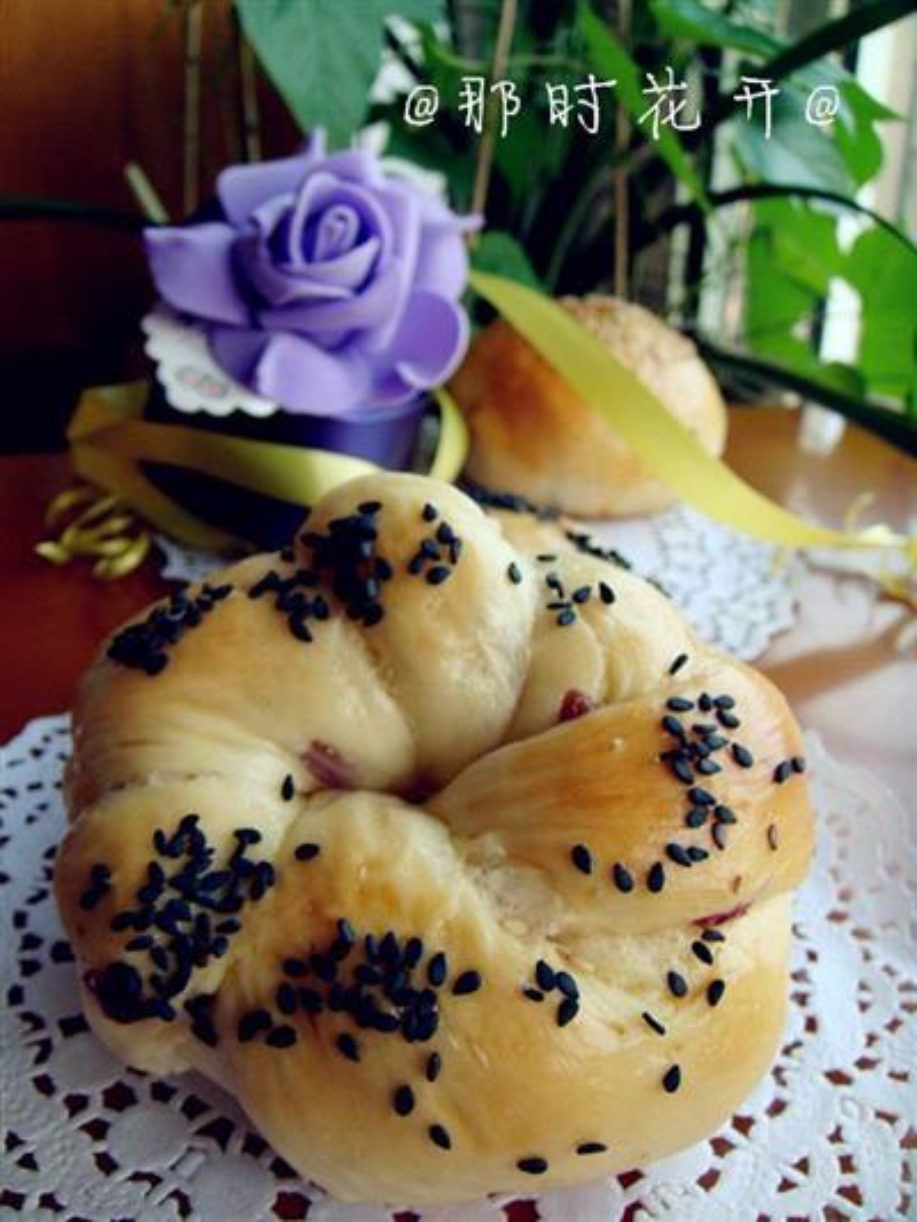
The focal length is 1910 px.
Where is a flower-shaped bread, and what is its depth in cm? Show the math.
Location: (434, 854)
Opposite edges: (83, 702), (785, 998)
Size in the image = sqrt((785 - 83)^2 + (998 - 702)^2) = 762 px
True size: about 12.5 cm
Distance = focal length * true size / size in the image = 1910 * 12.5 / 762 = 31.3 cm
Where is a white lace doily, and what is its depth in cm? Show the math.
Location: (675, 560)
Opposite edges: (157, 542), (794, 583)
Size in the image = sqrt((794 - 157)^2 + (583 - 542)^2) = 638 px
True size: about 15.2 cm
Distance = focal length * true size / size in the image = 1910 * 15.2 / 638 = 45.5 cm
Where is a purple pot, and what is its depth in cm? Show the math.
Location: (285, 429)
Opposite edges: (157, 487), (418, 429)
Size in the image = sqrt((418 - 157)^2 + (487 - 429)^2) = 267 px
True size: about 6.2 cm
Distance = focal length * true size / size in the image = 1910 * 6.2 / 267 = 44.4 cm
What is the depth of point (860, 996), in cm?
34.5
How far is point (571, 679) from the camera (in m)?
0.329
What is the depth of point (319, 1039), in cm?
30.7
